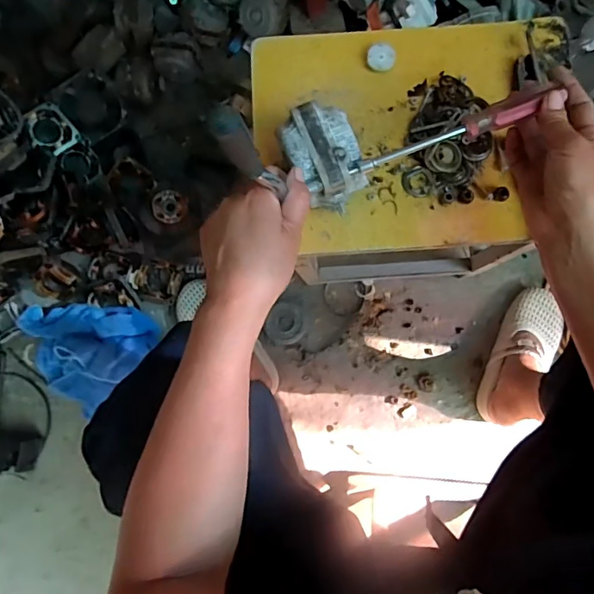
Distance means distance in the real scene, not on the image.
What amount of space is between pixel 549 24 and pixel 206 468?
533 mm

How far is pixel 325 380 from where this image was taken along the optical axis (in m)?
0.89

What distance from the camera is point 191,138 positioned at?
96.1 centimetres

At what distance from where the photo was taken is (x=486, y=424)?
83.4 centimetres

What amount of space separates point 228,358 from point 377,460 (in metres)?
0.58

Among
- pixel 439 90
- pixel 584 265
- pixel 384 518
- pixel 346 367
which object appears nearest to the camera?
pixel 584 265

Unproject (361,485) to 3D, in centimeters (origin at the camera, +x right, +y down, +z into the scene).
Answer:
(11.5, 31.5, 83.2)

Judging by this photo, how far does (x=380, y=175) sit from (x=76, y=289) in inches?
25.75

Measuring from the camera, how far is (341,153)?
15.83 inches

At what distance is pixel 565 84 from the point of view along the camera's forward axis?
1.214ft

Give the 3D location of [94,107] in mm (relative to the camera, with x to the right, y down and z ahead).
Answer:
(-363, -348, 901)

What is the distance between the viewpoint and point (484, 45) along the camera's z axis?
1.534 feet

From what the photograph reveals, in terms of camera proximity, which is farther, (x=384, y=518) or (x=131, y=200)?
(x=131, y=200)

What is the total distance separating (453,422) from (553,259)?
1.857 ft

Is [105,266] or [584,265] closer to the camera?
[584,265]

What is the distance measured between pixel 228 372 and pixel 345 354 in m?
0.54

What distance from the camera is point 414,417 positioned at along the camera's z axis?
86.4cm

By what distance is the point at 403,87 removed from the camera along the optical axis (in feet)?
1.58

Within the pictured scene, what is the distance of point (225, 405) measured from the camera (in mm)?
372

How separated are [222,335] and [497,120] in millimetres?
279

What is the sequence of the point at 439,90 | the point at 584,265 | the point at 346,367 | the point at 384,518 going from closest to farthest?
the point at 584,265, the point at 439,90, the point at 384,518, the point at 346,367

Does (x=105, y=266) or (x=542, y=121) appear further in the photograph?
(x=105, y=266)

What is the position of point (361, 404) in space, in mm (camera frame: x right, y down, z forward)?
(122, 191, 878)
